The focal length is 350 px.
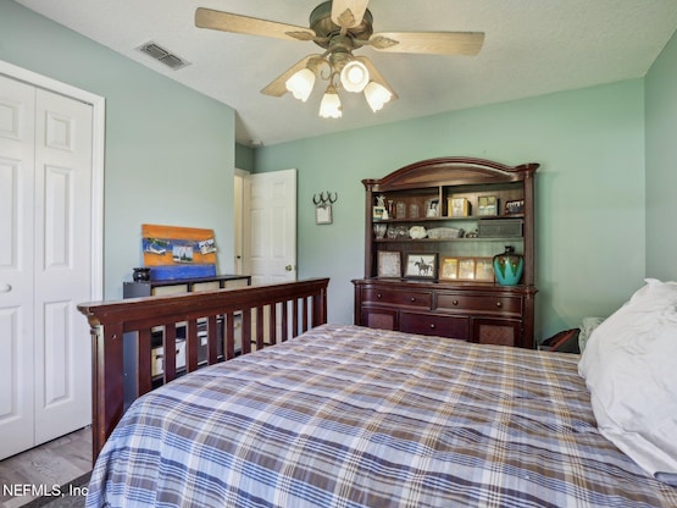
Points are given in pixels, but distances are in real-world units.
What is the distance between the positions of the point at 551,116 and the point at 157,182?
3.36m

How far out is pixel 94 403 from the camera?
49.0 inches

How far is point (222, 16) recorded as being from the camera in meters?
1.51

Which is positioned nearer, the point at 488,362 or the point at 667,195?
the point at 488,362

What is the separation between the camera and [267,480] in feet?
2.83

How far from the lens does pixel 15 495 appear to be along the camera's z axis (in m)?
1.71

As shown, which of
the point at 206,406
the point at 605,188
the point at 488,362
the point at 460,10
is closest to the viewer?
the point at 206,406

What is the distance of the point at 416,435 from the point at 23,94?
2.71 meters

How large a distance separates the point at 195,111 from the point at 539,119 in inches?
119

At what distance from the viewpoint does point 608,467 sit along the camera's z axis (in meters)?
0.76

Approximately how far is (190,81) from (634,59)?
10.9 ft

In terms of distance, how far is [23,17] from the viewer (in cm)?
203

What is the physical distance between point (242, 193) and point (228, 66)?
80.0 inches

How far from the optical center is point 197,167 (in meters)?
3.10

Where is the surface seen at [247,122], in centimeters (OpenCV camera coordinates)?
(-97, -140, 371)

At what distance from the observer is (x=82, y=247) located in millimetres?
2329

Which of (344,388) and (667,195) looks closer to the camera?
(344,388)

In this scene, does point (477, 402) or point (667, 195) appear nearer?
point (477, 402)

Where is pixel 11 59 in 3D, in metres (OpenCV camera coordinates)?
(-1.85, -1.10, 1.99)

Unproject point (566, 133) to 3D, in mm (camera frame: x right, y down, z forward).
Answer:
(1959, -1032, 2947)

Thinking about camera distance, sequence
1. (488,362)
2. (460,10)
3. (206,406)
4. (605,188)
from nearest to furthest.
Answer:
(206,406)
(488,362)
(460,10)
(605,188)

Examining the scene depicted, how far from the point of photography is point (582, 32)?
2.13m

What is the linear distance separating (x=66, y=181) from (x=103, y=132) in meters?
0.42
